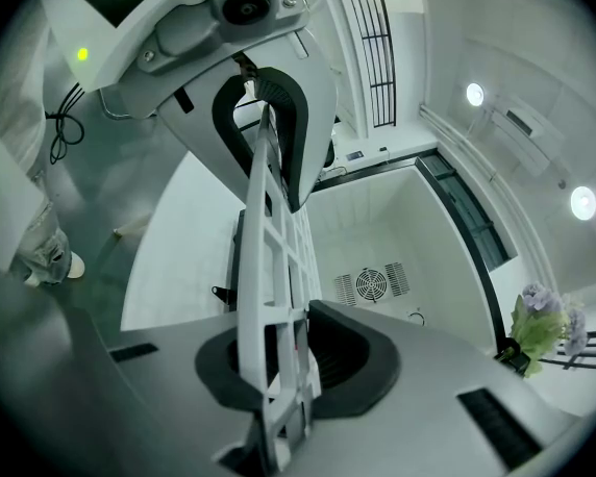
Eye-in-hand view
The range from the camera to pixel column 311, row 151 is 87 millimetres.
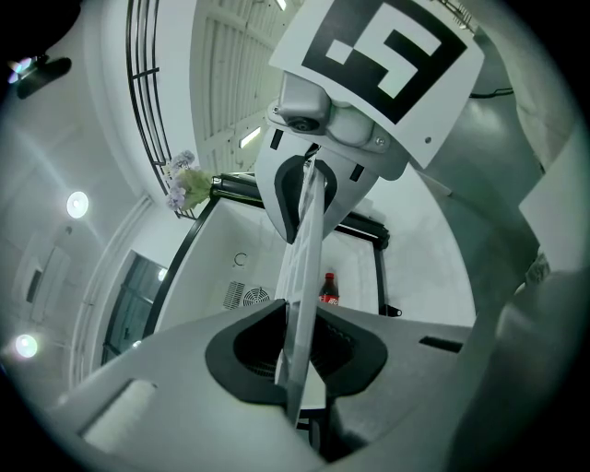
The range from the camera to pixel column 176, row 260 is 218 millimetres.
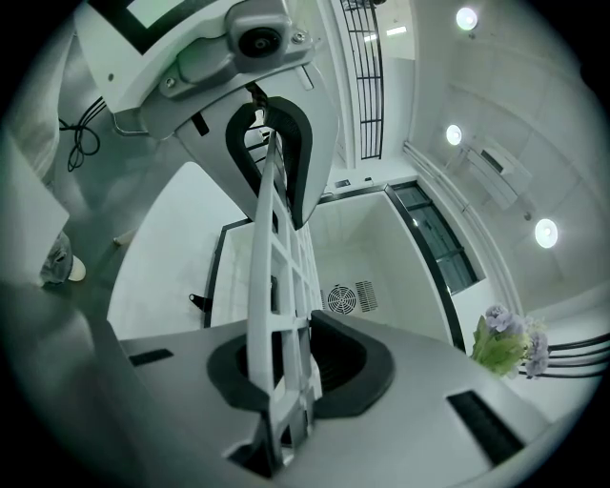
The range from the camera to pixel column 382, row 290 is 382 millimetres.
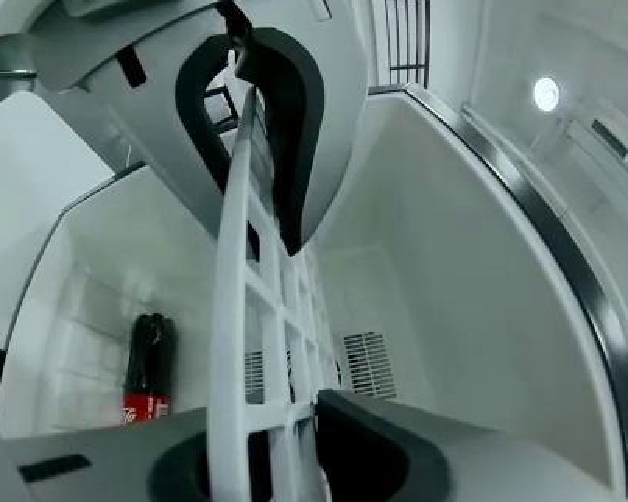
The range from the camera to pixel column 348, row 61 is 78 millimetres.
